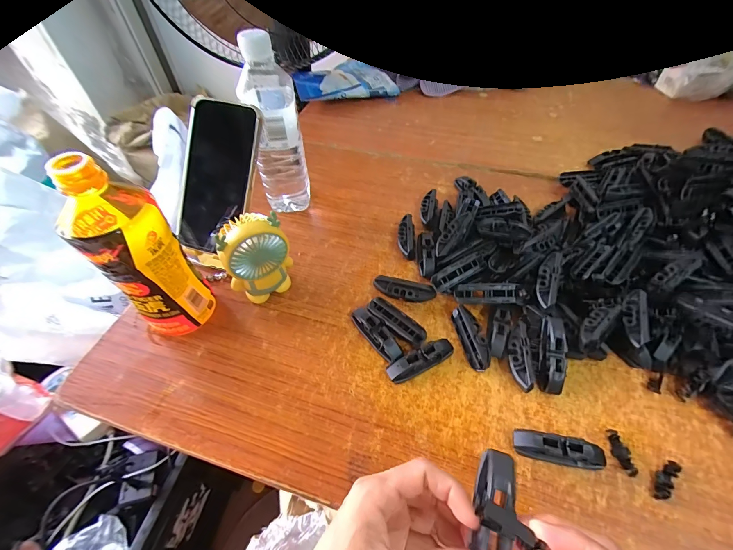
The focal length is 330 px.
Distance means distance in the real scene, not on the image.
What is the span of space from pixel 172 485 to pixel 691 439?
2.195ft

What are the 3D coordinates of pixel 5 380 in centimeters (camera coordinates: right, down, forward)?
(-57.3, 16.8, 51.9)

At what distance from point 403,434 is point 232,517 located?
0.673 meters

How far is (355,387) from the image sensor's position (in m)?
0.323

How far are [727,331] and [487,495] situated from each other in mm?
320

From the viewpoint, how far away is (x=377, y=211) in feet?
1.605

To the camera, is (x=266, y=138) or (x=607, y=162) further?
(x=607, y=162)

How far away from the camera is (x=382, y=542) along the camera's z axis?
176mm

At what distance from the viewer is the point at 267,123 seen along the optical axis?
1.236 ft

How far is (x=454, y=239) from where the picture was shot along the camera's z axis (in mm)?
406

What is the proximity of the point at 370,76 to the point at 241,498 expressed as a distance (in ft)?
3.253

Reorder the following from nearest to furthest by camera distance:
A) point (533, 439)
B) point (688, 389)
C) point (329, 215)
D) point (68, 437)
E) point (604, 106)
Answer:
point (533, 439) → point (688, 389) → point (329, 215) → point (68, 437) → point (604, 106)

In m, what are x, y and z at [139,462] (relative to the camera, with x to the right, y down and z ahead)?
(-0.365, 0.302, 0.525)

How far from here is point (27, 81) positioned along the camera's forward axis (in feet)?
3.946

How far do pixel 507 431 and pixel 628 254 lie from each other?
25.7 centimetres

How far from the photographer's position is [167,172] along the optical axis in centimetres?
55.8

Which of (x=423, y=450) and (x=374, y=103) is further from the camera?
(x=374, y=103)

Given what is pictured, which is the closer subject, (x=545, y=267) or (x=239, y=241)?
(x=239, y=241)

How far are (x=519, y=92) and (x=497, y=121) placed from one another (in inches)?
6.24

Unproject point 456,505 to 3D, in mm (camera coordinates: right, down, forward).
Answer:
(52, 134, 189)

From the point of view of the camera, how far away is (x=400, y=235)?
0.431 m

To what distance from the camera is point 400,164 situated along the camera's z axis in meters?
0.563

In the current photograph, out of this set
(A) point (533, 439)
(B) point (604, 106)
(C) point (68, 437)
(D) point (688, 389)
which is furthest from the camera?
(B) point (604, 106)
